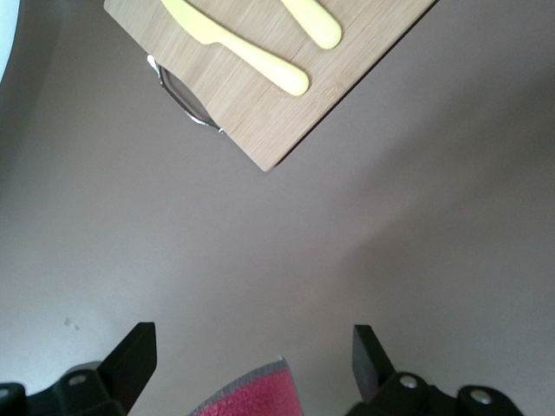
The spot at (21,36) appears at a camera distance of 40.1 centimetres.
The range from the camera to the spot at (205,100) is 34.2 centimetres.
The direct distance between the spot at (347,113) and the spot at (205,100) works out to 14.3 centimetres.
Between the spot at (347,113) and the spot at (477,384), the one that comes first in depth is the spot at (347,113).
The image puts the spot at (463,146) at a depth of 29.2 centimetres.
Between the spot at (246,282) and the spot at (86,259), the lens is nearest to the spot at (246,282).
